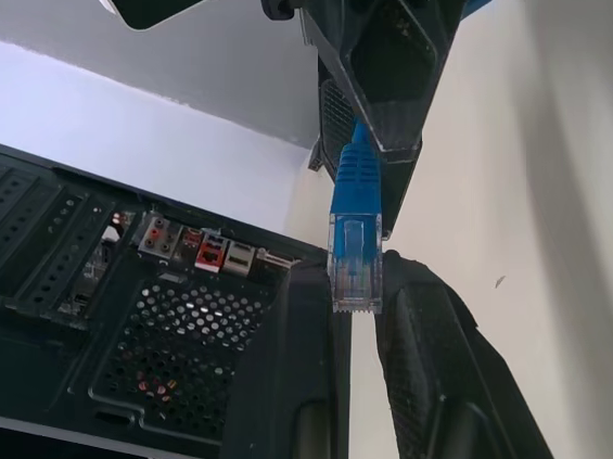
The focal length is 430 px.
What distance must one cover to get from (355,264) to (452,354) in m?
0.027

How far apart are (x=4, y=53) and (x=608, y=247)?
0.971 m

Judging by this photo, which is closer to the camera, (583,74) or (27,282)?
(583,74)

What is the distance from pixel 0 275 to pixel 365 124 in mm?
297

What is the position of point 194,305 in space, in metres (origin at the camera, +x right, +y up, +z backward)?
(-0.078, -0.053, -0.300)

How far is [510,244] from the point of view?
0.182 meters

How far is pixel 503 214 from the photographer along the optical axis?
0.630ft

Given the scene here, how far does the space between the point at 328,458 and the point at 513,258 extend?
146 mm

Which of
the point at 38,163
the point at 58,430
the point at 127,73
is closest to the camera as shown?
the point at 58,430

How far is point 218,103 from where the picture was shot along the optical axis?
0.832 m

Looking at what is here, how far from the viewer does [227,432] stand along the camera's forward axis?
0.060 m

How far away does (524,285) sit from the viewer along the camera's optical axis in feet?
0.544

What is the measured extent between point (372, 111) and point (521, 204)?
0.134 m

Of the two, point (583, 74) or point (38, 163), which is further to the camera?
point (38, 163)

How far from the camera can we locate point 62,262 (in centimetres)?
29.9

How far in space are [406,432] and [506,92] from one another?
0.204m

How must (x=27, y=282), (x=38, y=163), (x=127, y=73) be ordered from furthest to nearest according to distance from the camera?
1. (x=127, y=73)
2. (x=38, y=163)
3. (x=27, y=282)

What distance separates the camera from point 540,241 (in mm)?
165

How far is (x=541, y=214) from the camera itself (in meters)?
0.169

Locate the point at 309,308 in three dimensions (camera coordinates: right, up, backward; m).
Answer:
(0.001, -0.013, -0.071)

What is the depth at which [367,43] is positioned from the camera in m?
0.075

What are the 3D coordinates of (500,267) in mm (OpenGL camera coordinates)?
(85, -17, -184)

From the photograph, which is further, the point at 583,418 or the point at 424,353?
the point at 583,418
